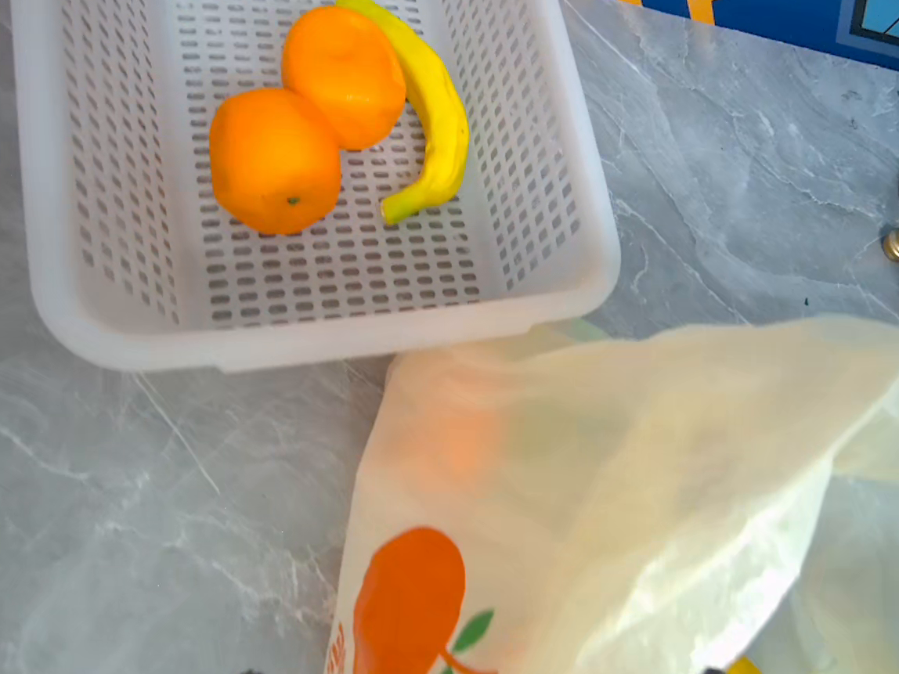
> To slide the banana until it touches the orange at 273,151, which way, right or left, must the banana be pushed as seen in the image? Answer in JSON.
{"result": "left"}
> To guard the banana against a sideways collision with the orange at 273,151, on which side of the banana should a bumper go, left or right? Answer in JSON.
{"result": "left"}
